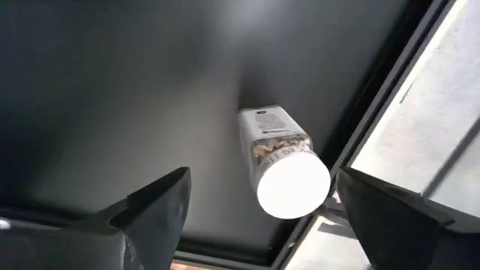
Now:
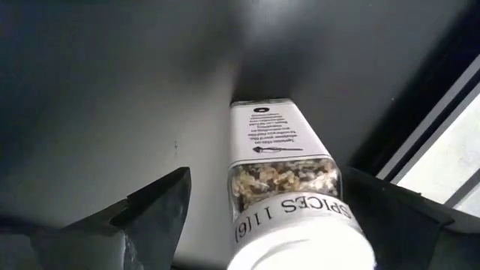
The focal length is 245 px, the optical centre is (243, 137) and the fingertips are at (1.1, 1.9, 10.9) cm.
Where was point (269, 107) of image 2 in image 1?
[266, 110]
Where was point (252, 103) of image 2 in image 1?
[254, 109]
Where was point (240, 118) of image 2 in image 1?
[248, 118]
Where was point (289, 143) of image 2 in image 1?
[282, 128]
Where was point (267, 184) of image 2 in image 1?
[273, 148]
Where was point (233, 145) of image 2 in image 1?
[246, 130]
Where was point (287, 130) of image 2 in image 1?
[280, 122]
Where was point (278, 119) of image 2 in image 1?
[273, 116]
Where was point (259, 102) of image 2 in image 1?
[258, 108]
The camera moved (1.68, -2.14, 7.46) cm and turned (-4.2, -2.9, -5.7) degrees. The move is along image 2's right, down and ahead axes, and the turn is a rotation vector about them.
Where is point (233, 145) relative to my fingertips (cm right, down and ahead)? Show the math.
Match in image 1: (246, 130)
Lens distortion: small
With the camera's turn undone = (246, 130) rotated by (4.2, 2.9, 5.7) degrees = (260, 113)
Disparity in y = 113 - 145 = -32 px
Pixels from centre = 113 - 137 = -24 px
Depth = (focal length * move down - pixels from centre * move ahead) / disparity = (245 * (-2.14) - (-24) * 7.46) / (-32) = (-524.3 - (-179.04)) / (-32) = -345.26 / (-32) = 10.8 cm
Right of the camera = (x - centre x) * depth / focal length = (233 - 243) * 10.8 / 245 = -0.4 cm
Down from the camera = (y - centre y) * depth / focal length = (145 - 137) * 10.8 / 245 = 0.4 cm
From the fingertips = (right, down, depth) - fingertips = (-0.4, 0.4, 10.8) - (1.1, 1.9, 10.9) = (-1.5, -1.5, -0.1) cm
If I closed now, would that point be between the fingertips? maybe
